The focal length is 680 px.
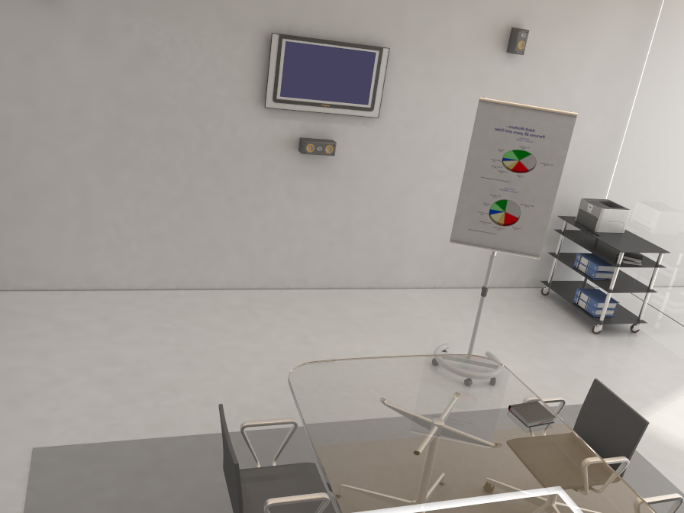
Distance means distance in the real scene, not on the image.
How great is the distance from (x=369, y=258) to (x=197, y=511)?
11.1 feet

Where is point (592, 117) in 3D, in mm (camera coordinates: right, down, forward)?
(2470, -1372, 6639)

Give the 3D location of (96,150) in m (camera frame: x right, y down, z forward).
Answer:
(-1.92, -0.83, 5.33)

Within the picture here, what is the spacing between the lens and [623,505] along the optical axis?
2.91 m

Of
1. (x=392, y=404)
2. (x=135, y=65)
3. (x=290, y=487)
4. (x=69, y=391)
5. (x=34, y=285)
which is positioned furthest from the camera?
(x=34, y=285)

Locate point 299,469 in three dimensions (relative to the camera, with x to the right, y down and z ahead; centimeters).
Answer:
(-21, 104, 330)

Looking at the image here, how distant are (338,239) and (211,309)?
136 centimetres

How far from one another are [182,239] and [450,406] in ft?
10.4

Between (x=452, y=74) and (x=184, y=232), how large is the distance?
273cm

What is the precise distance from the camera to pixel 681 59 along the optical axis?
6.16m

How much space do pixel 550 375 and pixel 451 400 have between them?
2.22m

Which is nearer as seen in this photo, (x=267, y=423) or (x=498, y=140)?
(x=267, y=423)

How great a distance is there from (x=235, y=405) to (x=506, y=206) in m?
2.33

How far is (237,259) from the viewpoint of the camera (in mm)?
6050

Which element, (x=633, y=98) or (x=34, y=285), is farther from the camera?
(x=633, y=98)

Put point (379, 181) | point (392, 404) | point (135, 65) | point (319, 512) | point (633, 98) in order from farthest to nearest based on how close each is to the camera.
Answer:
point (633, 98) → point (379, 181) → point (135, 65) → point (392, 404) → point (319, 512)

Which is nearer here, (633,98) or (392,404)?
(392,404)

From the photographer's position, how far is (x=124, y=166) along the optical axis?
214 inches

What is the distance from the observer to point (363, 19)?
5584 millimetres

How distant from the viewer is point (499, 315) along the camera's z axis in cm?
642

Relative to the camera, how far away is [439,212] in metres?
6.51

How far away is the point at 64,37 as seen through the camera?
496 centimetres

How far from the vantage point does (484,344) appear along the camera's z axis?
580cm
